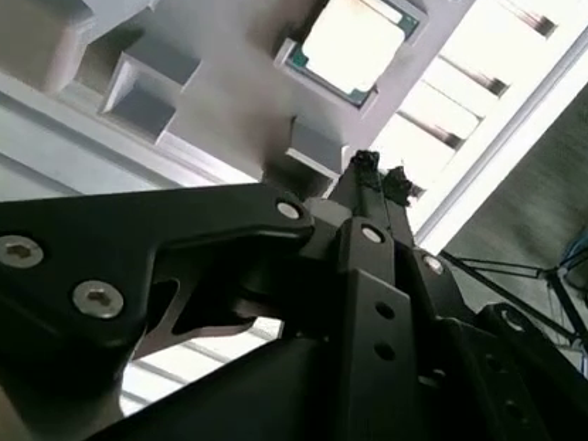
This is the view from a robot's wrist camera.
cpu (x, y): (349,37)
the surface at (153,277) camera distance: 9.3 centimeters
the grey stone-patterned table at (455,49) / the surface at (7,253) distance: Grey stone-patterned table not found
